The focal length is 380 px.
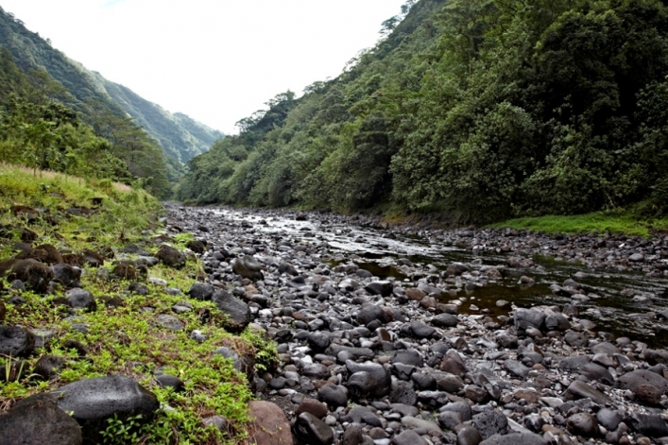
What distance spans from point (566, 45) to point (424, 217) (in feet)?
44.2

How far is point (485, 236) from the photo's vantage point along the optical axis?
20.2 metres

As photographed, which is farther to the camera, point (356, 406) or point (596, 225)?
point (596, 225)

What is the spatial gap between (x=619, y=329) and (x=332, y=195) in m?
36.9

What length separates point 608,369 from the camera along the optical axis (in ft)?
17.9

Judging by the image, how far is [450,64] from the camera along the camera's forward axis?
36.9 m

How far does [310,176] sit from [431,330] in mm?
43358

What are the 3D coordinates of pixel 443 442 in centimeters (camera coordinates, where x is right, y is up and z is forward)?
(112, -223, 390)

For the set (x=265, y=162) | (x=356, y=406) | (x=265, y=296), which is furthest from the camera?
(x=265, y=162)

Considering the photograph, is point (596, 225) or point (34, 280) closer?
point (34, 280)

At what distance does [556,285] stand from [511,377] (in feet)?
19.0

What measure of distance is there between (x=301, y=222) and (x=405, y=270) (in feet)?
73.2

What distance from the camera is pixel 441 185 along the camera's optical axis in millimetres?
24292

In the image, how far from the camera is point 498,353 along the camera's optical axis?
6.03m

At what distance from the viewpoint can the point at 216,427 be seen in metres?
3.13

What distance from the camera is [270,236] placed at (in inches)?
799

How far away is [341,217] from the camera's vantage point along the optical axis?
3775cm

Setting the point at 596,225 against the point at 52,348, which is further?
the point at 596,225

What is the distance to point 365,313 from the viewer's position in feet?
23.9

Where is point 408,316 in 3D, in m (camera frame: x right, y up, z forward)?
(1.51, -1.90, 7.71)

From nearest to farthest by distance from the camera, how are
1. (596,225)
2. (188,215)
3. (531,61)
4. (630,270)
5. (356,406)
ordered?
(356,406)
(630,270)
(596,225)
(531,61)
(188,215)

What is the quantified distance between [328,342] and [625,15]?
2502cm

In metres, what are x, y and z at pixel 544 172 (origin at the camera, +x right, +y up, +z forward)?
(11.36, 2.70, 20.11)
